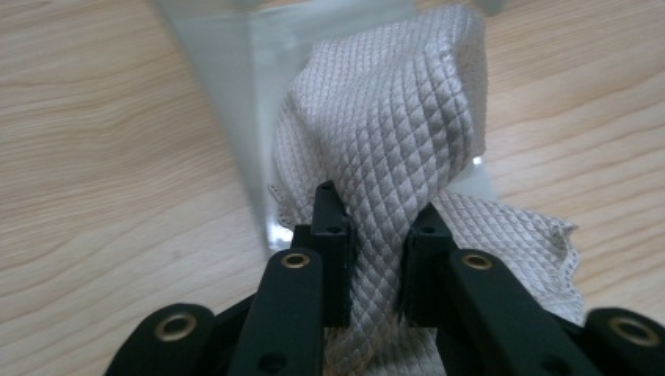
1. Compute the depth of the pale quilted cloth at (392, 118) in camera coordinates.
about 3.1 in
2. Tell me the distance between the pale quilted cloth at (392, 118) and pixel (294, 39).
about 4.4 in
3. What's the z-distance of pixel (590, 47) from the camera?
about 6.3 in
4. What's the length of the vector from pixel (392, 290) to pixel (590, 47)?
about 6.4 in
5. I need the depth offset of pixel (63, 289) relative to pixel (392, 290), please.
about 1.4 in
